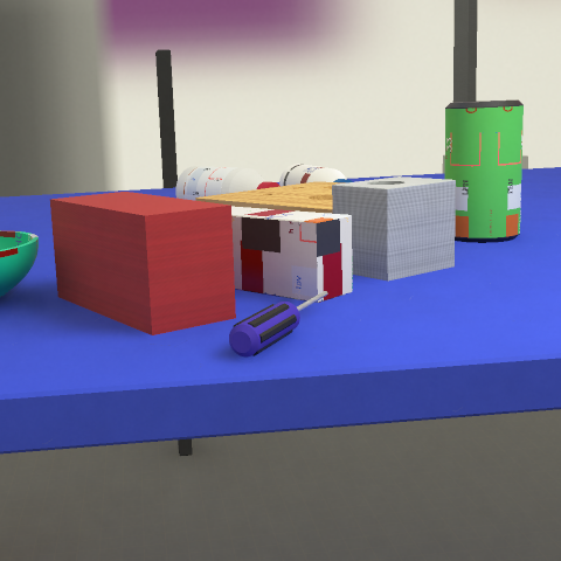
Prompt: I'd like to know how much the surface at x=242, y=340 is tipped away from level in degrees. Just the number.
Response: 89

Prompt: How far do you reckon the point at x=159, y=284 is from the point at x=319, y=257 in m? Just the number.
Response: 0.117

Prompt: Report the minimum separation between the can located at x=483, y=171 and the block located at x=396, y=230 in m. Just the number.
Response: 0.091

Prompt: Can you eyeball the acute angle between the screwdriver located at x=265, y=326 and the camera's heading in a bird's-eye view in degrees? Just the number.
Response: 24

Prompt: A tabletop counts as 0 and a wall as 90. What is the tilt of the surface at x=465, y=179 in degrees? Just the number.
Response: 90

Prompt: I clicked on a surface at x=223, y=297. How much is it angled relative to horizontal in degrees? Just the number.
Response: 90

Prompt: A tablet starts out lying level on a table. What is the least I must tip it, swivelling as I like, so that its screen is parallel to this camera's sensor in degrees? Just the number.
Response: 78

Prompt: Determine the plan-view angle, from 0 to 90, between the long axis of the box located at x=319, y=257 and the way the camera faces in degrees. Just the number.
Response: 49

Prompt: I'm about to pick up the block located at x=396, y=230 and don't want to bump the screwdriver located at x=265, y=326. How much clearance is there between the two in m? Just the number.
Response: 0.089

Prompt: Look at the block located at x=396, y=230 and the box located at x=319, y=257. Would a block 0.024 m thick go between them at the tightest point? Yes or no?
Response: yes

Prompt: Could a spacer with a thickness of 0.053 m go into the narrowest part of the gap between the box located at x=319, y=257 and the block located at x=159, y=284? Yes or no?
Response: no

